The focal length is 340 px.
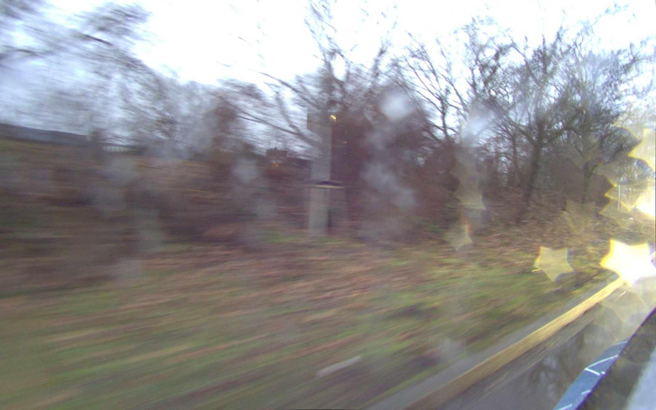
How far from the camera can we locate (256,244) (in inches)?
209

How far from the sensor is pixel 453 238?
8.79 m

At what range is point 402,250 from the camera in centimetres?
695

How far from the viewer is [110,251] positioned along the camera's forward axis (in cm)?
430

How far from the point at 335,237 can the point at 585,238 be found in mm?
10492

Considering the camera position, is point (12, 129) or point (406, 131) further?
point (406, 131)

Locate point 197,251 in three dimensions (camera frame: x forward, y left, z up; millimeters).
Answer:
(5092, 1893, -728)

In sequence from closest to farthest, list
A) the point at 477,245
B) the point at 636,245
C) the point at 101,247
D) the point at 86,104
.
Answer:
the point at 101,247
the point at 86,104
the point at 477,245
the point at 636,245

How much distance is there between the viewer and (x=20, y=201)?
15.5 ft

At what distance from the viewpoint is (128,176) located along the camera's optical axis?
636cm

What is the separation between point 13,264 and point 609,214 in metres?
29.5

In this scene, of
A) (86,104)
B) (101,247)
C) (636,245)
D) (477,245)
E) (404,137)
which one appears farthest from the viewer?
(636,245)

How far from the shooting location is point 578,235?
12435 millimetres

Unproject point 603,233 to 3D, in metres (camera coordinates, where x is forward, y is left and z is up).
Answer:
(14.56, -12.03, -1.32)

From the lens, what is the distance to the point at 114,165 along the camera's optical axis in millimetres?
6442

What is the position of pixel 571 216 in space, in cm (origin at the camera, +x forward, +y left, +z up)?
(1673, -1224, -75)

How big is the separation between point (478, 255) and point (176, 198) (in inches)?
258

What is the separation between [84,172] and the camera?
5759 millimetres

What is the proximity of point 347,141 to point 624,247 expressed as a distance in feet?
30.0

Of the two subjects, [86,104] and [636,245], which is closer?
[86,104]

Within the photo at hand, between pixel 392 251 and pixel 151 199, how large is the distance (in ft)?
14.5

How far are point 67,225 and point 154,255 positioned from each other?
1191 mm

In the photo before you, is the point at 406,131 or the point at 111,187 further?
the point at 406,131
